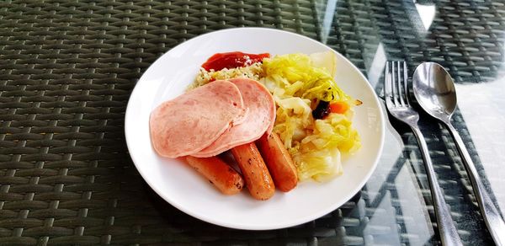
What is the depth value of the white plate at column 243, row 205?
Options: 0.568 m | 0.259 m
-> 0.568 m
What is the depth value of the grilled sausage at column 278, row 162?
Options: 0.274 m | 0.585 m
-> 0.585 m
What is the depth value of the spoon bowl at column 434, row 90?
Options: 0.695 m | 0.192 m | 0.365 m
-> 0.695 m
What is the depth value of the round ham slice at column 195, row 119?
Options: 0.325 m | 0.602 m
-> 0.602 m
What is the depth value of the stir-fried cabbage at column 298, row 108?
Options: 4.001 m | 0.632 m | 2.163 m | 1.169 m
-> 0.632 m
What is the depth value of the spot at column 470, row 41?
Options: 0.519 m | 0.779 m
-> 0.779 m
